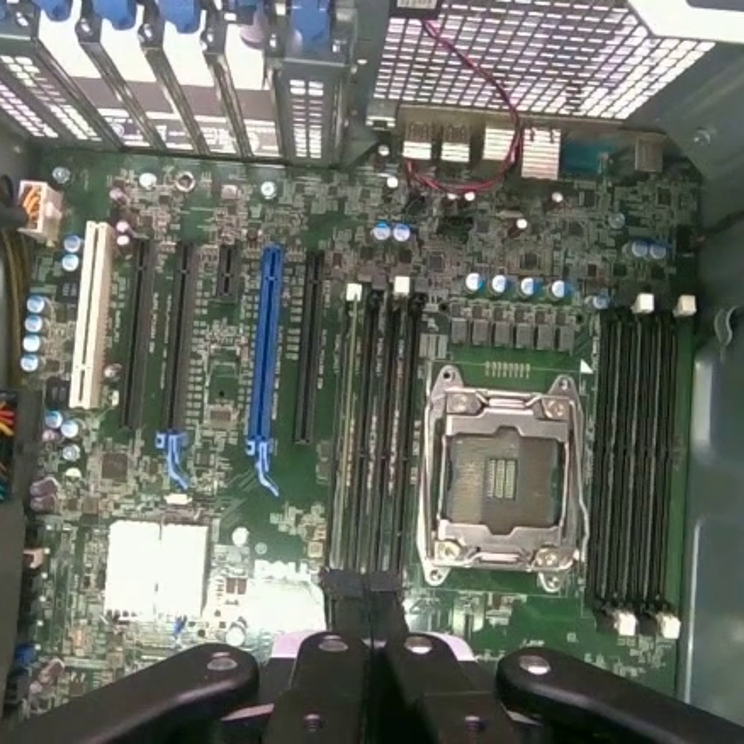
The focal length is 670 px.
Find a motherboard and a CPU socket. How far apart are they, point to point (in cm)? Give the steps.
Motherboard: pixel (301, 371), depth ≈ 31.2 cm
CPU socket: pixel (501, 464), depth ≈ 31.6 cm
Gap across the image ≈ 10.4 cm
Depth gap = 31.6 − 31.2 = 0.4 cm
Straight-line distance = √(gap across the image² + depth gap²) = √(10.4² + 0.4²) = 10.4 cm
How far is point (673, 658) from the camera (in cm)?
31.5
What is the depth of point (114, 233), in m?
0.318
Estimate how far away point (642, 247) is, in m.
0.320
